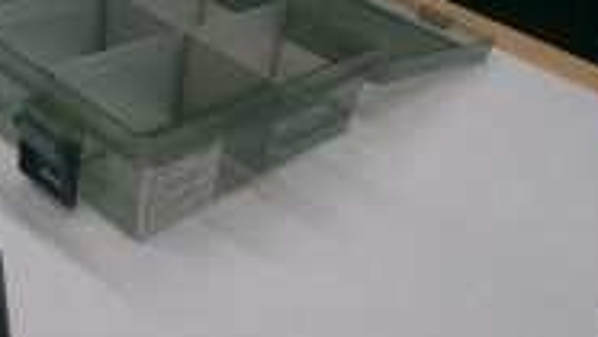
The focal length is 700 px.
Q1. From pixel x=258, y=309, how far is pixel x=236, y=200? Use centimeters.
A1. 5.6 cm.

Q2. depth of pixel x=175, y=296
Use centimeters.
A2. 21.4 cm.

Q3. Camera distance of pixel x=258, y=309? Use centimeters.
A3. 21.9 cm.

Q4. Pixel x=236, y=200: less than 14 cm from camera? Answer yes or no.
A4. No.

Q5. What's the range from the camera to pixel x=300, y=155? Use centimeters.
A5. 29.8 cm.

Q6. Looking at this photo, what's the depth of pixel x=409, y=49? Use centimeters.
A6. 40.2 cm.

